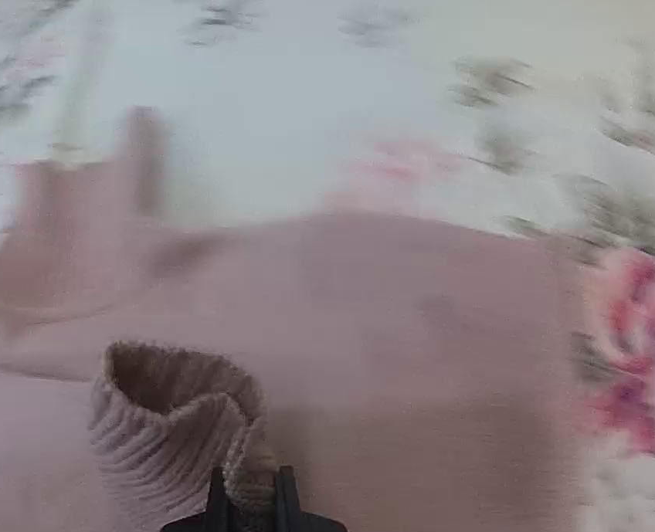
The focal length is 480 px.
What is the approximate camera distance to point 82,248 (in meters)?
0.312

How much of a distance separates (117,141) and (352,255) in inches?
9.53

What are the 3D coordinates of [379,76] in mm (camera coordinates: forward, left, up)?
(292, -37, 124)

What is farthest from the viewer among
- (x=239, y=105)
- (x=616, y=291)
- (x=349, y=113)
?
(x=239, y=105)

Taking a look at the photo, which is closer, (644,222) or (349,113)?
(644,222)

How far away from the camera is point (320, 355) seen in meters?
0.224

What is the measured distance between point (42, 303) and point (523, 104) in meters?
0.335

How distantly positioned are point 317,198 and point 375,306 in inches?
3.01

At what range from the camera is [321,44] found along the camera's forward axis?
0.327 metres

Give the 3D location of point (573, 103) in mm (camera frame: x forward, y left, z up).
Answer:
(243, -146, 101)

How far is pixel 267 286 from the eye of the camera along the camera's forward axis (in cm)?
25.1

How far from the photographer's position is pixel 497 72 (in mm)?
264

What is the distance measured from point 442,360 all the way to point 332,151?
0.139 metres

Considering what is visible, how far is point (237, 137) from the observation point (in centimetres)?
31.3

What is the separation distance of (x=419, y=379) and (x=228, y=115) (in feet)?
0.752

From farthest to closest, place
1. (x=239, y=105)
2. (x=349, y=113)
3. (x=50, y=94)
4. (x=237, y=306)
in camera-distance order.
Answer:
(x=50, y=94)
(x=239, y=105)
(x=349, y=113)
(x=237, y=306)

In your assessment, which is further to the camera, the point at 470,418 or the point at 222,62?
the point at 222,62

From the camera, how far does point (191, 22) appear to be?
412 millimetres

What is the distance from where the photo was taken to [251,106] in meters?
0.324

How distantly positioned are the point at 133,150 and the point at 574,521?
1.167 ft

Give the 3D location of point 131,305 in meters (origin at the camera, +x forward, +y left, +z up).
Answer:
(0.276, 0.121, -0.022)

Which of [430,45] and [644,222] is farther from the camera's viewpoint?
[430,45]

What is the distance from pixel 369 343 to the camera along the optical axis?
219 mm
